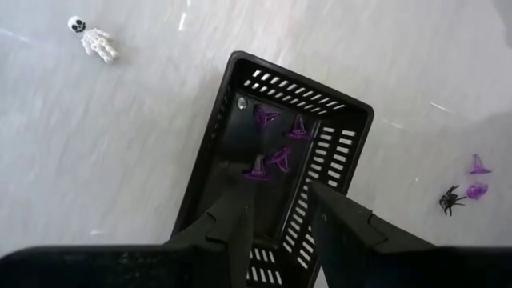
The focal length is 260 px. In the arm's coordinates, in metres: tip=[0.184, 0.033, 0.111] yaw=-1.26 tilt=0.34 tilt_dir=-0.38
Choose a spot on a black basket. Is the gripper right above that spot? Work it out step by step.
Black basket: at (258, 81)
Where the gripper would land: (241, 157)
Gap right in the image ≈ 0.010 m
Gap up in the image ≈ 0.060 m
Image right, in the arm's axes = (cos(yaw), sin(yaw)) = (cos(-1.26), sin(-1.26)) = (0.306, -0.952)
Image up, in the arm's axes = (-sin(yaw), cos(yaw)) = (0.952, 0.306)
Move = gap right · image right + gap up · image up = 0.010 · (0.306, -0.952) + 0.060 · (0.952, 0.306) = (0.060, 0.009) m
Target = tip + move = (0.184, 0.033) + (0.060, 0.009) = (0.244, 0.042) m
Length of the move = √(0.060² + 0.009²) = 0.061 m
Lined up (within 0.02 m)? 0.061 ≥ 0.02, so no
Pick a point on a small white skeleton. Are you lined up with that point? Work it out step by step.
Small white skeleton: at (94, 39)
Where the gripper would land: (241, 157)
Gap right in the image ≈ -0.104 m
Gap up in the image ≈ 0.088 m
Image right, in the arm's axes = (cos(yaw), sin(yaw)) = (cos(-1.26), sin(-1.26)) = (0.306, -0.952)
Image up, in the arm's axes = (-sin(yaw), cos(yaw)) = (0.952, 0.306)
Move = gap right · image right + gap up · image up = -0.104 · (0.306, -0.952) + 0.088 · (0.952, 0.306) = (0.052, 0.126) m
Target = tip + move = (0.184, 0.033) + (0.052, 0.126) = (0.236, 0.159) m
Length of the move = √(0.052² + 0.126²) = 0.136 m
Lined up (within 0.02 m)? 0.136 ≥ 0.02, so no
